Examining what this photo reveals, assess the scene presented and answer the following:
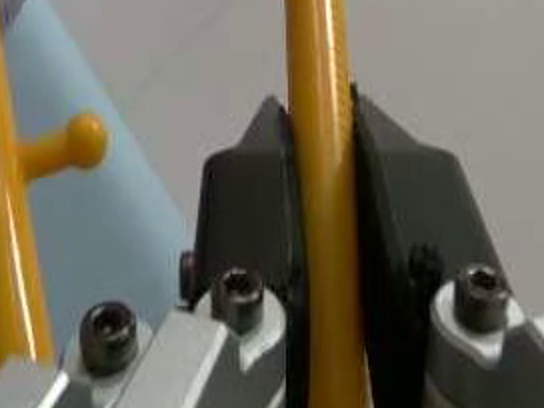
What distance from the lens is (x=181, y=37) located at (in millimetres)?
696

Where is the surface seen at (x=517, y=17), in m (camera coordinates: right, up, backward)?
(0.272, 0.156, -0.716)

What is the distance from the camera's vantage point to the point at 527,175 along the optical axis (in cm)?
68.7

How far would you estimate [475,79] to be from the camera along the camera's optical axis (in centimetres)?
70.3

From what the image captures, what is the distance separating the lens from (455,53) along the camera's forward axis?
707 mm

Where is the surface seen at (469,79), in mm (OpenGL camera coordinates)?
(214, 102, -703)

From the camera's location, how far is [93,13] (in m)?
0.696

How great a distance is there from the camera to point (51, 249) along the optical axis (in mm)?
609

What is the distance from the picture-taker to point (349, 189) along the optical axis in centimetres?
12.0

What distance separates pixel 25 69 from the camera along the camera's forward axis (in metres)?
0.638

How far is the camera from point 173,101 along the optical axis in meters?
0.685
